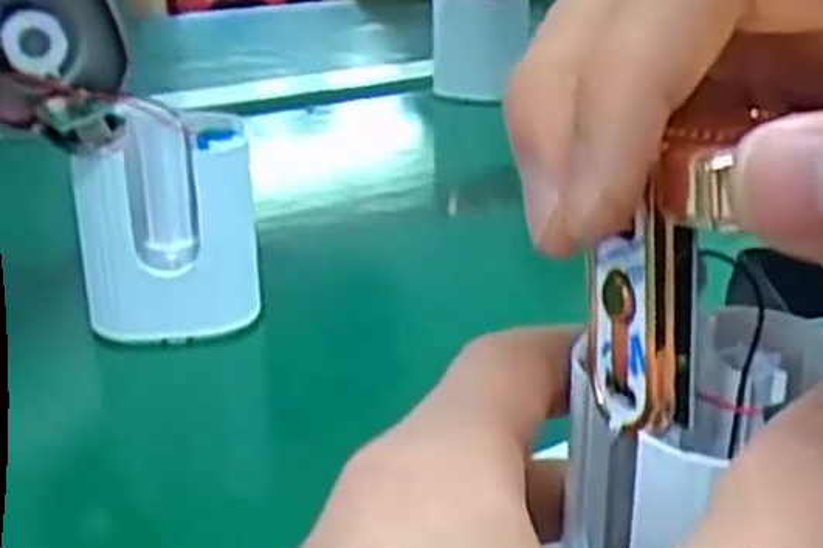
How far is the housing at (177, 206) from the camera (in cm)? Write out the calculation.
Edge pixels: (155, 102), (155, 343)
True span ~ 7.8 cm
Span in the image = 343 - 102 = 241 px
Focal length ~ 1090 px
Depth = focal length * true span / span in the image = 1090 * 7.8 / 241 = 35.3 cm
